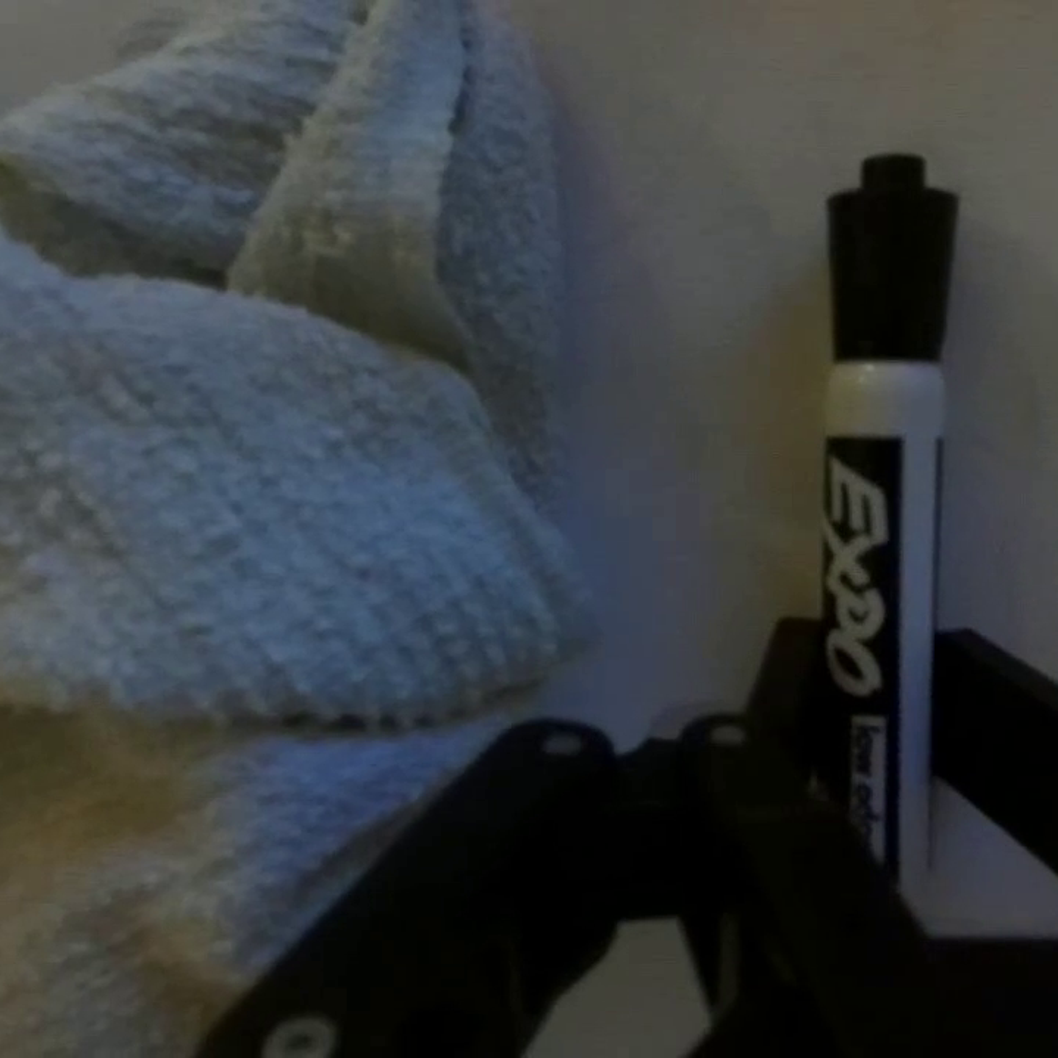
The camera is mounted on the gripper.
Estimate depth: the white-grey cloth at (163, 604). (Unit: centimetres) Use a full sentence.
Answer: The depth of the white-grey cloth at (163, 604) is 11.4 centimetres.
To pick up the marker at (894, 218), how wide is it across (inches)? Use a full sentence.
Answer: To fit around the marker at (894, 218), the fingers should spread 0.6 inches.
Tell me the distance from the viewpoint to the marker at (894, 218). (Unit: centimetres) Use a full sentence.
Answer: The distance from the camera to the marker at (894, 218) is 14.0 centimetres.
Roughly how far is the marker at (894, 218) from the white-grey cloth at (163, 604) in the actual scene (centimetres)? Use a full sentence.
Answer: The estimated distance from the white-grey cloth at (163, 604) to the marker at (894, 218) is 9.9 centimetres.
